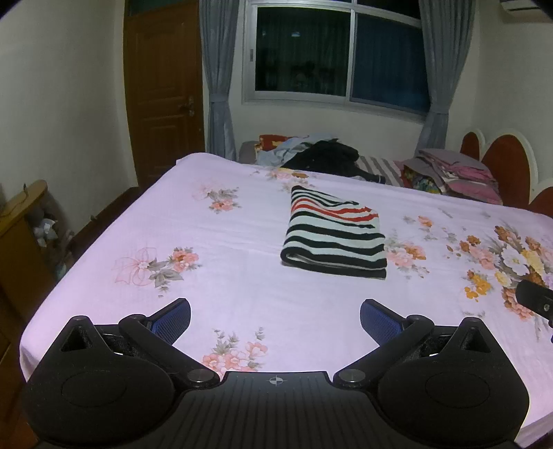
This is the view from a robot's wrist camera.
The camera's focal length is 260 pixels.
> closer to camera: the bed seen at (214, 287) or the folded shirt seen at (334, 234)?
bed
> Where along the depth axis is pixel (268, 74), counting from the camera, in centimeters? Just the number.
182.2
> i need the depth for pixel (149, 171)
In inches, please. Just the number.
87.8
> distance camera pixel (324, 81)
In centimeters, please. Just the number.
182.4
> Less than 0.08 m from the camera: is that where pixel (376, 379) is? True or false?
true
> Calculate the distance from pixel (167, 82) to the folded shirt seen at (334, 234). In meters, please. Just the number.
2.089
